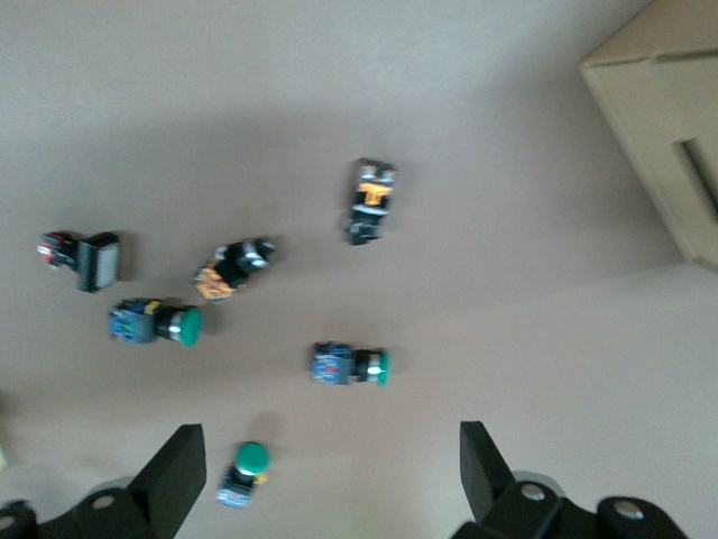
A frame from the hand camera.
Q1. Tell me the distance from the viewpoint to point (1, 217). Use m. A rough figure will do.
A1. 0.40 metres.

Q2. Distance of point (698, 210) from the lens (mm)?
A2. 370 millimetres.

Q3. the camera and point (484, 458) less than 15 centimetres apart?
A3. Yes.

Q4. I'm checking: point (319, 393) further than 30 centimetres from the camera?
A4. Yes.

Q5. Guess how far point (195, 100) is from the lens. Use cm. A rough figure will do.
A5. 37 centimetres.

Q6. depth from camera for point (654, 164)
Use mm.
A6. 380 millimetres.

